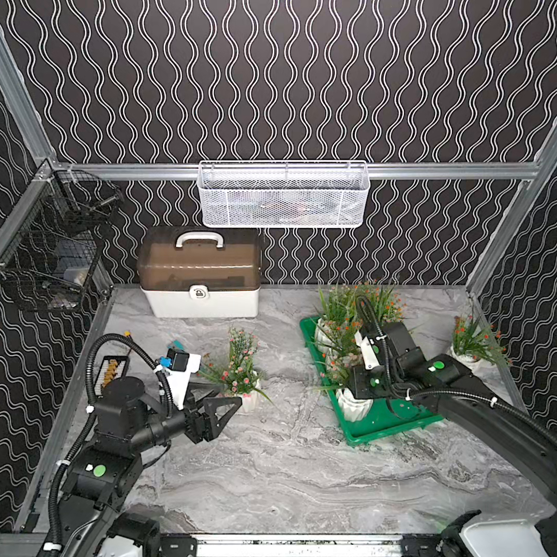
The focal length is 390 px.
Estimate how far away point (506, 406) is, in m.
0.513
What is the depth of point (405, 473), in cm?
86.5
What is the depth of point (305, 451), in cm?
89.8
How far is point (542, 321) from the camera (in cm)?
94.7
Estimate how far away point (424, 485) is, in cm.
84.7
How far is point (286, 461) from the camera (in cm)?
88.5
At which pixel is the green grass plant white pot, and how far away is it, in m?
(339, 311), 1.012 m
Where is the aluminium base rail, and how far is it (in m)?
(281, 553), 0.771 m
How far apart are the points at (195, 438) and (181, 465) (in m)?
0.313
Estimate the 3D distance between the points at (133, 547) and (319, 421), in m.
0.482
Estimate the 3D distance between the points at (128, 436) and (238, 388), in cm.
34.3
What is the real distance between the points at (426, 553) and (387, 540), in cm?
7.5
